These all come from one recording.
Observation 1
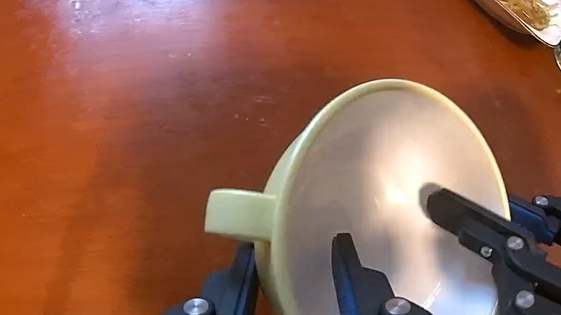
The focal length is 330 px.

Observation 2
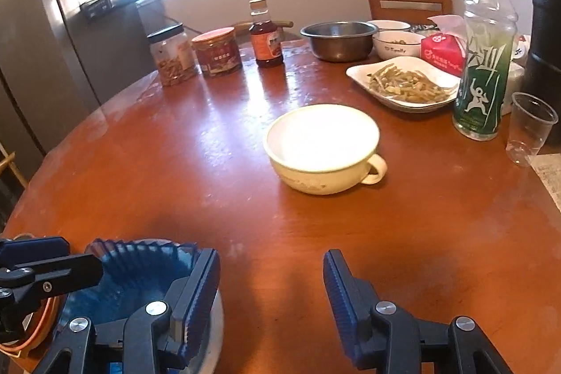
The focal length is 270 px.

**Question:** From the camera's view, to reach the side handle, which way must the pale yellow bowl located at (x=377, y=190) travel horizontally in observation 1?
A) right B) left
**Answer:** B

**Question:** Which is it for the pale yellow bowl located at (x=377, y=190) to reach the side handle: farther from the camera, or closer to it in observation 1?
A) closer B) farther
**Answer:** A

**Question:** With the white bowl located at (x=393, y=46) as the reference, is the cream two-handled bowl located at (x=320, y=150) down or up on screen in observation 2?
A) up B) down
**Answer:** B

